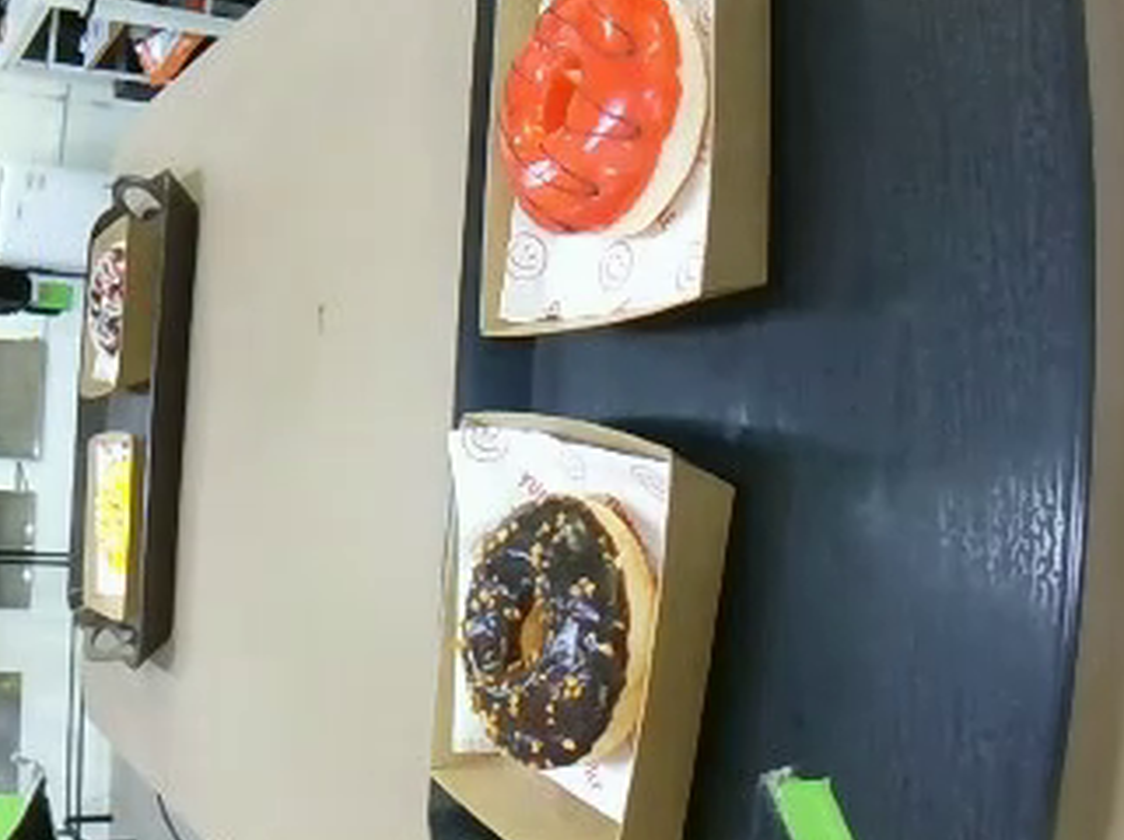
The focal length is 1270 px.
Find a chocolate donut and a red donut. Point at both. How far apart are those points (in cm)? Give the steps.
Chocolate donut: at (558, 610), depth: about 41.7 cm
Red donut: at (604, 103), depth: about 40.4 cm
Offset in the image plane: about 16.8 cm
Depth offset = 41.7 - 40.4 = 1.3 cm
Straight-line distance = sqrt(offset in the image plane^2 + depth offset^2) = sqrt(16.8^2 + 1.3^2) = 16.9 cm
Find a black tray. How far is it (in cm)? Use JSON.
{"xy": [891, 400], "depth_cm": 33.0}
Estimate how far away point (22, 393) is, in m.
4.429
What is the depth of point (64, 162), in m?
4.510
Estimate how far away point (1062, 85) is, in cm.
27.6
